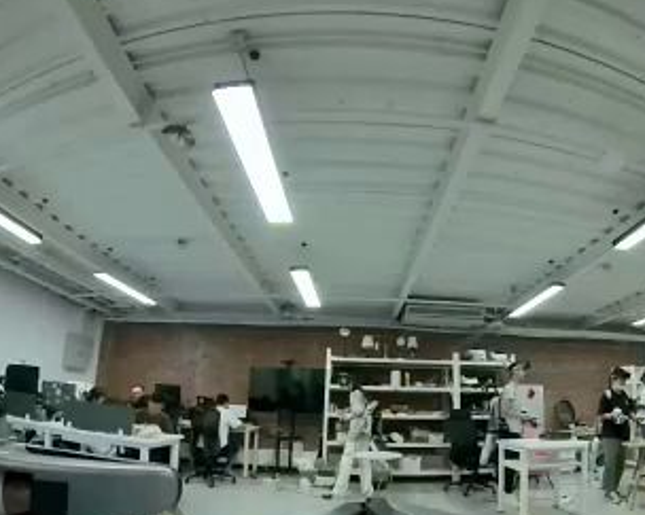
Measured from the camera, pixel column 463, row 232 is 3.10 m away.
The front-to-back separation from pixel column 593, row 227 back to pixel column 321, row 475 is 0.69 m.
In this image, the depth of pixel column 255, row 289 is roughly 4.72 m.
